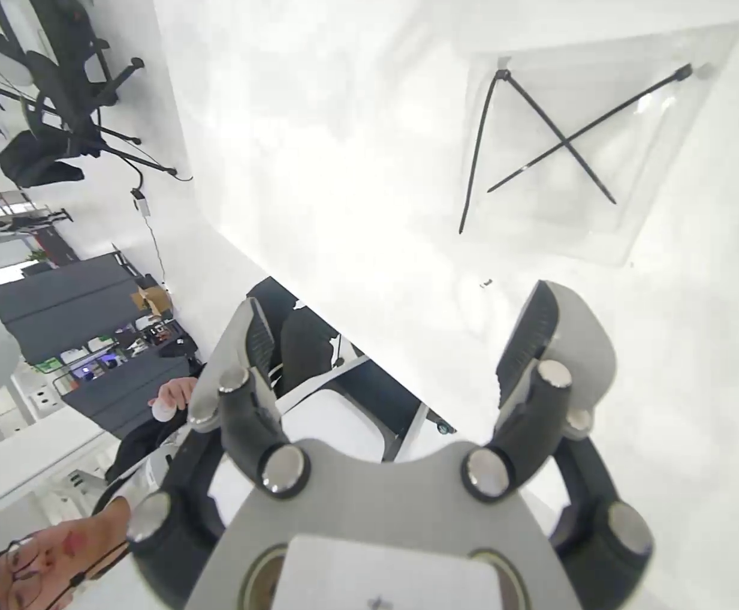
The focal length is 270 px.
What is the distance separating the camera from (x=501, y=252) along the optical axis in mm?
193

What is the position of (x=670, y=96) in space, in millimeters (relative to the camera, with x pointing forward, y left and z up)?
(106, -142, 99)

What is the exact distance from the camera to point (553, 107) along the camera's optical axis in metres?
0.133

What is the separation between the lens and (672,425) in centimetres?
18.1

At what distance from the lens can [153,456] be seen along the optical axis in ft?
2.528

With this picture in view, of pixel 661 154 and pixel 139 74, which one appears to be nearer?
pixel 661 154

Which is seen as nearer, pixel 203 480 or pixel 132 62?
pixel 203 480

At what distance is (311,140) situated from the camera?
0.820 ft

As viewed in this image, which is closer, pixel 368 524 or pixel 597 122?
pixel 368 524

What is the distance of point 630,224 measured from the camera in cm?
13.9

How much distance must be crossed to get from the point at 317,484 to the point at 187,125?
483 mm

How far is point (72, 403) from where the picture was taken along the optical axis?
3.668 metres

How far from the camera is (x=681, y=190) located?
4.73 inches

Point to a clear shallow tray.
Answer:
(657, 182)

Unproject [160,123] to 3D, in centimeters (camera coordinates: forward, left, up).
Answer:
(185.2, 143.9, 127.0)

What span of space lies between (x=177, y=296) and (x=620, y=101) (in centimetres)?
458.6

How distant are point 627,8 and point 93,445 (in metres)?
6.045

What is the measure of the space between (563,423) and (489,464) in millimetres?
23
